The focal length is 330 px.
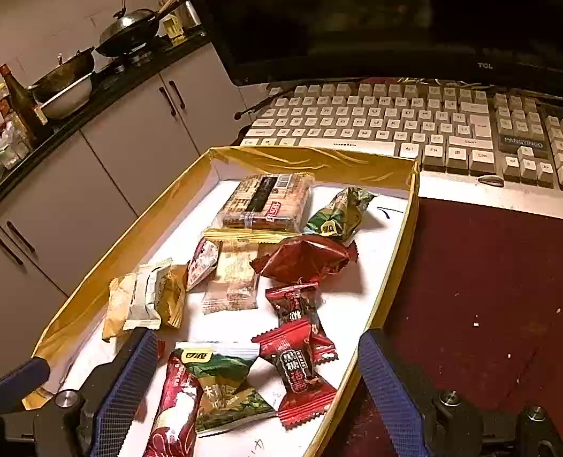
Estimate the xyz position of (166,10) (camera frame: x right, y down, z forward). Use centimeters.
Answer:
(-47.7, -96.5, 115.0)

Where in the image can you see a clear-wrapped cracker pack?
(266, 201)

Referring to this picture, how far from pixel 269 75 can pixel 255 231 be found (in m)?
0.28

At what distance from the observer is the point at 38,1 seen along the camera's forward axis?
89.6cm

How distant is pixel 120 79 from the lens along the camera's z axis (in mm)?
976

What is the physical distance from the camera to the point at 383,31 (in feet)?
1.03

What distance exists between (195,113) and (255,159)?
1.00 m

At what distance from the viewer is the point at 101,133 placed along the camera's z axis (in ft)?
2.95

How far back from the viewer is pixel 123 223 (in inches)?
40.11

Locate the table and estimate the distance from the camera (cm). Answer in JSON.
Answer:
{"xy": [515, 332], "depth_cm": 16.6}

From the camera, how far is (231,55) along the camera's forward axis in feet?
1.38

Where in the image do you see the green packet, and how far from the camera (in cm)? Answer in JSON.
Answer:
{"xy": [230, 390], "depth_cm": 17.3}

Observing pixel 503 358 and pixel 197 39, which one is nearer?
pixel 503 358

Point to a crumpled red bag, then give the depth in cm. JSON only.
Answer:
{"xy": [306, 259], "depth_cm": 21.7}

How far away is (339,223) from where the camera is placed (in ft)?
0.77

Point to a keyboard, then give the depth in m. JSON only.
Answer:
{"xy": [408, 123], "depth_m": 0.307}

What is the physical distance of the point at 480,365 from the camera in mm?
160

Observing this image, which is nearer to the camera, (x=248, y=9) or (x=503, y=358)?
(x=503, y=358)

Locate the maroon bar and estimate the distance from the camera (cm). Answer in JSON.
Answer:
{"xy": [172, 411], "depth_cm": 17.2}

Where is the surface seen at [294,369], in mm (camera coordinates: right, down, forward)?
(8, 75, 166)

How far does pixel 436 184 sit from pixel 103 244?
99.7 cm

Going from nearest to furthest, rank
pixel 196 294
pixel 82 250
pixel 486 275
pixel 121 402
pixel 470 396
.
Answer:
pixel 121 402 → pixel 470 396 → pixel 486 275 → pixel 196 294 → pixel 82 250

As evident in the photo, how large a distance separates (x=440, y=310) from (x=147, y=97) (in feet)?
3.70
